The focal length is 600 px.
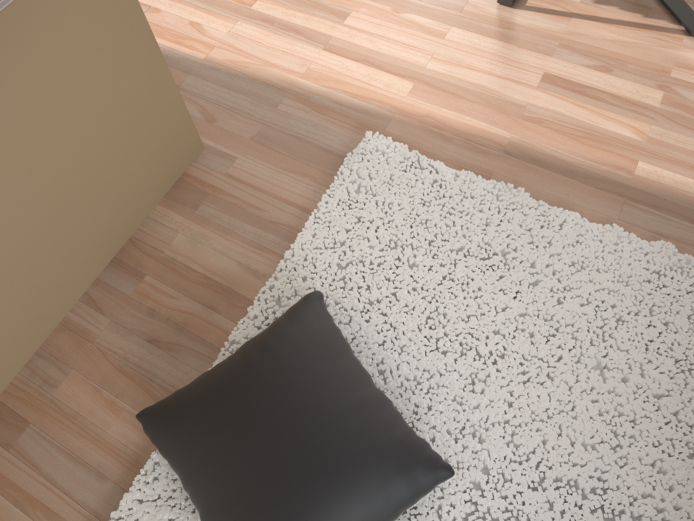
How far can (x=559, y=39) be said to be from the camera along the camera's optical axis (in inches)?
89.1

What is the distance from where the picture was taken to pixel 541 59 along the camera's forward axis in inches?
87.5

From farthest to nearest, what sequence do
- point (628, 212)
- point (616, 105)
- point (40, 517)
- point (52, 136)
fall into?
point (616, 105), point (628, 212), point (40, 517), point (52, 136)

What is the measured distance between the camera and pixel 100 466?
1690mm

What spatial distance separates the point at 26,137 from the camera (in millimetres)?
1454

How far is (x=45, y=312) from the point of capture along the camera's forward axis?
1.81 meters

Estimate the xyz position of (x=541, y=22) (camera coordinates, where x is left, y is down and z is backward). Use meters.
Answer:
(-0.79, -0.95, -2.31)

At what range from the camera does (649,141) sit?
2.02 meters

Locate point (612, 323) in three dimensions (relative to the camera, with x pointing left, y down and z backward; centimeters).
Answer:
(-75, 18, -172)

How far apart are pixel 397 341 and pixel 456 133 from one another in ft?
2.63

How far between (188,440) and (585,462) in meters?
0.99

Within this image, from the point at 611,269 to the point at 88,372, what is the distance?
1571mm

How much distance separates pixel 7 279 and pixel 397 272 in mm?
1081

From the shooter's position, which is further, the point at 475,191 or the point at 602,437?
the point at 475,191

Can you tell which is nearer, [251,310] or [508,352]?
[508,352]

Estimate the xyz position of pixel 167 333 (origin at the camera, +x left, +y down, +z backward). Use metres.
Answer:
(0.54, 0.22, -1.84)

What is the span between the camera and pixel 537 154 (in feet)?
6.66

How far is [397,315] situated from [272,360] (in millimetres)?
409

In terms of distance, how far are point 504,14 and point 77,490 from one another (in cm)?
220

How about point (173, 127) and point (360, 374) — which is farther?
point (173, 127)

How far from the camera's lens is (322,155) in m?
2.09

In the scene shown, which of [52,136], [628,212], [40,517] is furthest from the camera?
[628,212]

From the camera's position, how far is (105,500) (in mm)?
1653
